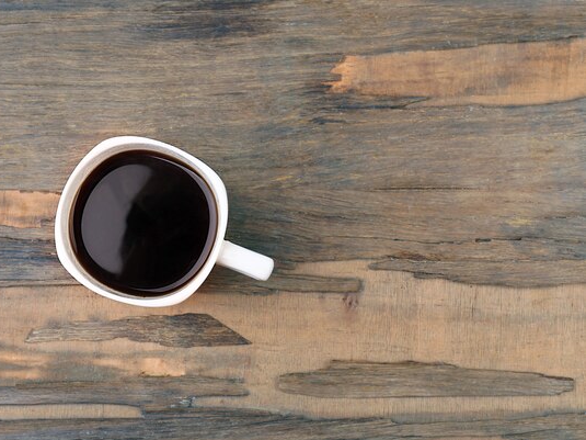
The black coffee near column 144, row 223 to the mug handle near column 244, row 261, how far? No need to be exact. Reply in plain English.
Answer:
The distance of the black coffee near column 144, row 223 from the mug handle near column 244, row 261 is about 6 centimetres.
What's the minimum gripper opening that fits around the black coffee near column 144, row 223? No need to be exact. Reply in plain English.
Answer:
The physical width of the black coffee near column 144, row 223 comes out to 8 centimetres.
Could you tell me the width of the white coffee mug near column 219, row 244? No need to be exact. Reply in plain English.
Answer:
Width-wise, the white coffee mug near column 219, row 244 comes in at 8 centimetres.
